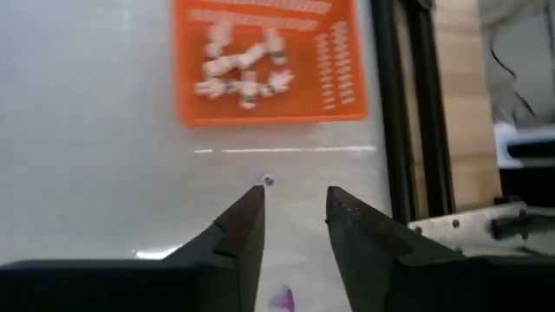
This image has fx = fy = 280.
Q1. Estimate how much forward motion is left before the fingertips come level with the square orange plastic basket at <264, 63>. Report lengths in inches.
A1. That'd be 7.2 inches.

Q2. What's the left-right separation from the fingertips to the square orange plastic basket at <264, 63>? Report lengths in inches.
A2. Approximately 0.8 inches left.

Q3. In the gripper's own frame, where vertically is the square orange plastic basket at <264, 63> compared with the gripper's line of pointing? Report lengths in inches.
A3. The square orange plastic basket at <264, 63> is 1.7 inches up.

